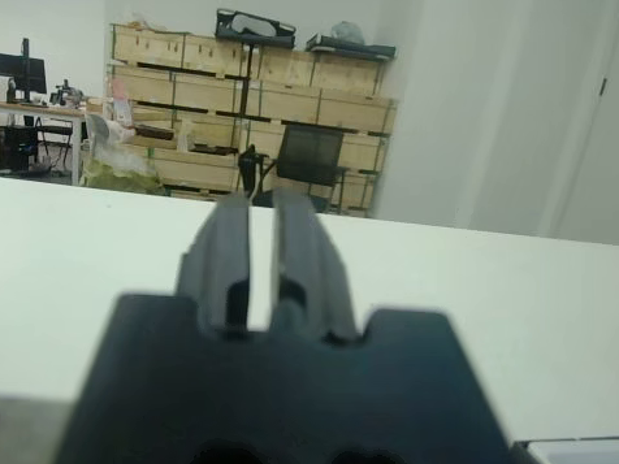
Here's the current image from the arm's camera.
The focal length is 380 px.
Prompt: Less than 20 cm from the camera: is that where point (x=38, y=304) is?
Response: no

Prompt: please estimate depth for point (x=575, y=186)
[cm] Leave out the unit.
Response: 242.5

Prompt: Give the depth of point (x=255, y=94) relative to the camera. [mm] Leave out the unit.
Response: 2807

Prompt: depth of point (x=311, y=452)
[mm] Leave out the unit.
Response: 43

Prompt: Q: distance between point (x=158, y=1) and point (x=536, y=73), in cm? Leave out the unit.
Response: 257.0

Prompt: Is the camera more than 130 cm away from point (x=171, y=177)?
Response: yes

